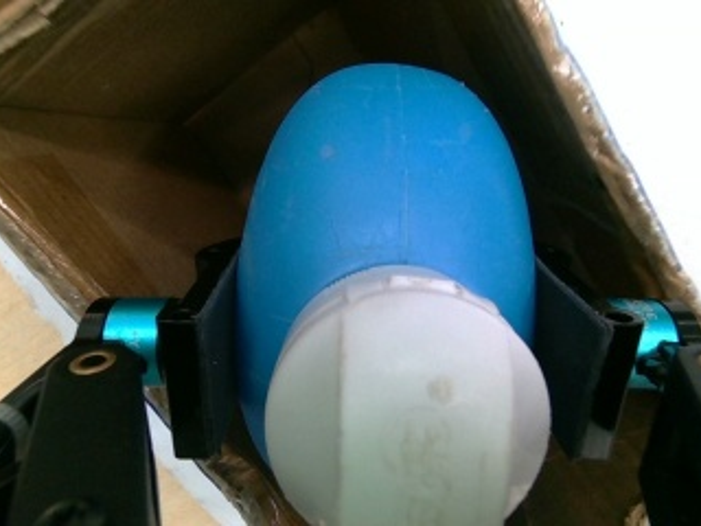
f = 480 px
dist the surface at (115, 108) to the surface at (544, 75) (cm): 12.7
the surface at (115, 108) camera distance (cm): 14.8
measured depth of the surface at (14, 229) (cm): 8.3
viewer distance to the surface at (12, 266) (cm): 26.5
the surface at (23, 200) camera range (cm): 8.8
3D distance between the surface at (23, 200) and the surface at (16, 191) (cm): 0.2
